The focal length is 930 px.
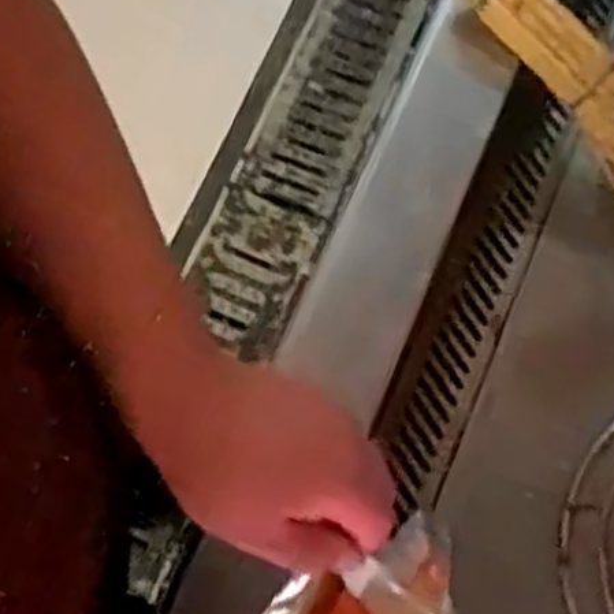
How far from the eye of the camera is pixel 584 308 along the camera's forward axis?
663mm

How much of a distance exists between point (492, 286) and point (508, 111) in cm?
12.8

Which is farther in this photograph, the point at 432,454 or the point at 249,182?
the point at 249,182

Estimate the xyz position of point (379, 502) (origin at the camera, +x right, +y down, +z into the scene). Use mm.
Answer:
(34, 91, 431)

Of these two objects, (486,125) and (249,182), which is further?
(249,182)

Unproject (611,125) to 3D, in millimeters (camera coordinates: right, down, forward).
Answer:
(210, -125, 627)

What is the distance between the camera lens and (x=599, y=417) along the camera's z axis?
0.649 m

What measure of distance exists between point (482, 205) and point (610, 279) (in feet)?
0.355

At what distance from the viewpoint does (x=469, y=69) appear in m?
0.671

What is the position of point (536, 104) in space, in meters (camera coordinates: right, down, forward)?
(0.164, -0.144, 0.649)

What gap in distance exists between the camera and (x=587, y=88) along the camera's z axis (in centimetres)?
62.4

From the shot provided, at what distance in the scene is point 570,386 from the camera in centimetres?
65.8

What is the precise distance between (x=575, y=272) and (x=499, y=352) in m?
0.079

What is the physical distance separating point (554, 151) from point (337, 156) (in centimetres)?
77.3

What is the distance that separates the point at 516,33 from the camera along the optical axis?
63.9 centimetres

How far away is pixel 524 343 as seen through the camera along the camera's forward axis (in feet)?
2.187

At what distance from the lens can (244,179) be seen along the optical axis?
4.666 feet

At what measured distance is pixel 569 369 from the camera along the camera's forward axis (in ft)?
2.164

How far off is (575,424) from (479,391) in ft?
0.231

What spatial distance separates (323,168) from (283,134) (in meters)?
0.080
